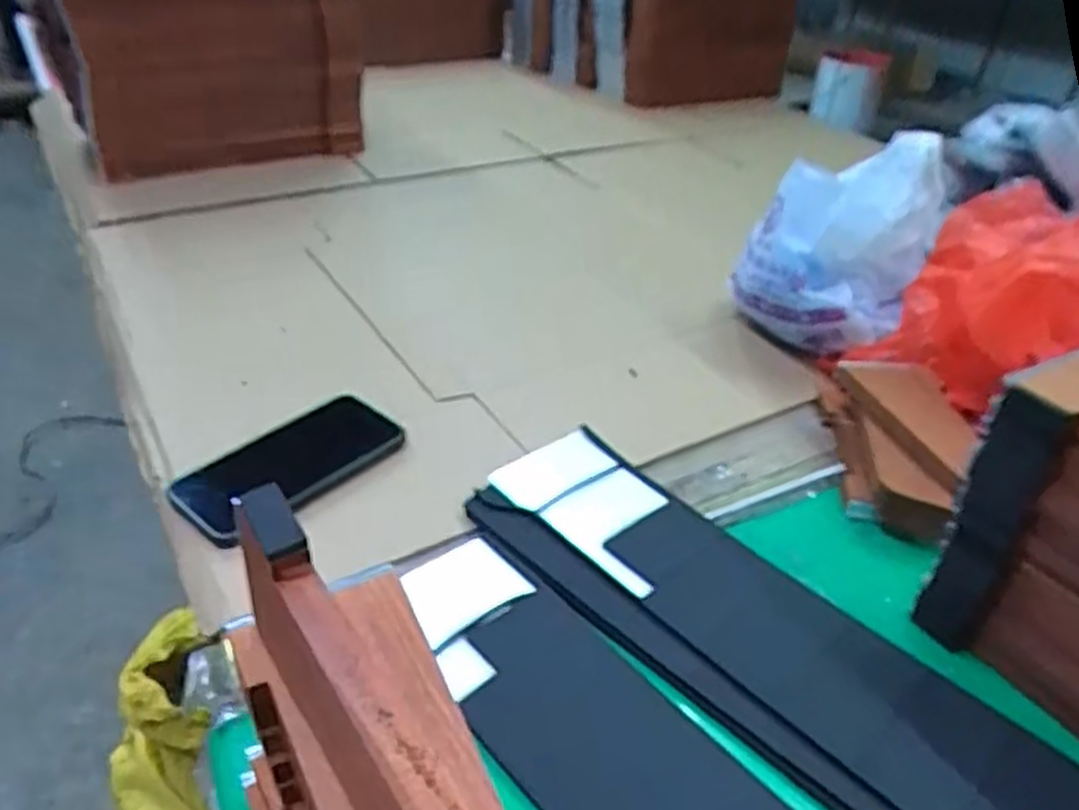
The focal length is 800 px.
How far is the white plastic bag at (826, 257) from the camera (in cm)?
74.1
